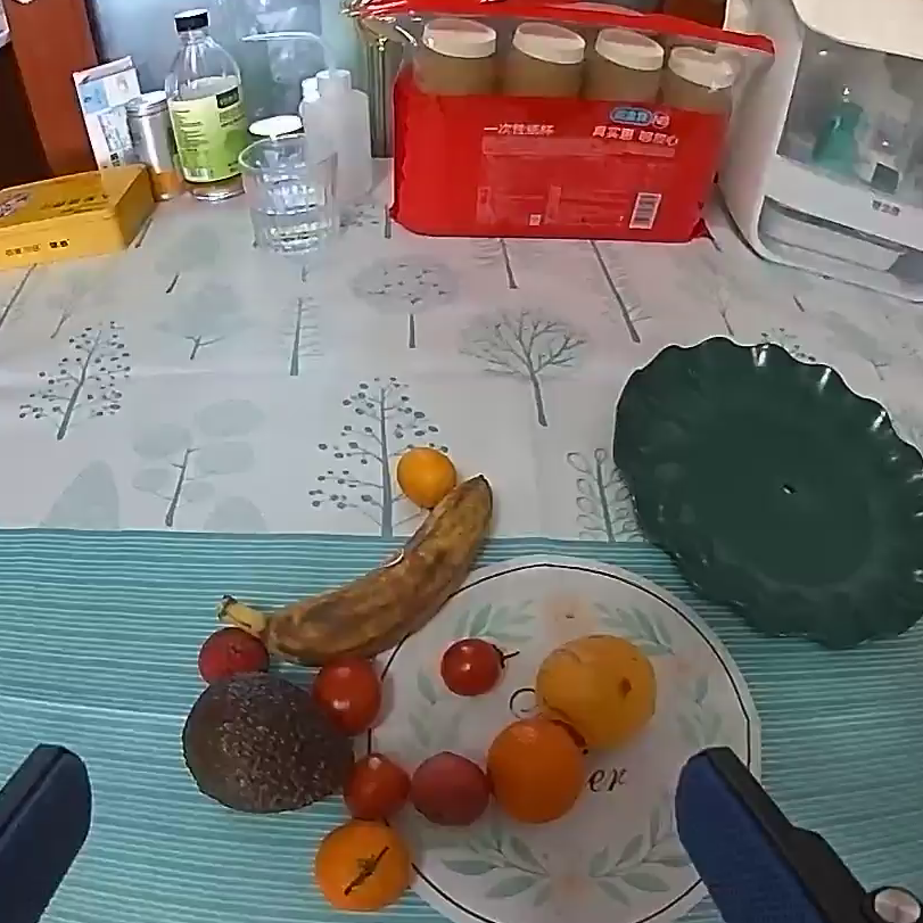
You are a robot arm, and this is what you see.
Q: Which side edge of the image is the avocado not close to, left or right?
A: right
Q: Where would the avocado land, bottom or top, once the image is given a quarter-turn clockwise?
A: top
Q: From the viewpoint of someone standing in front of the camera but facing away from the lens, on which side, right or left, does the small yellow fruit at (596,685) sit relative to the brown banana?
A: right
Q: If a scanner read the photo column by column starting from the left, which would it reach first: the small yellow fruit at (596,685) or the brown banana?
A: the brown banana
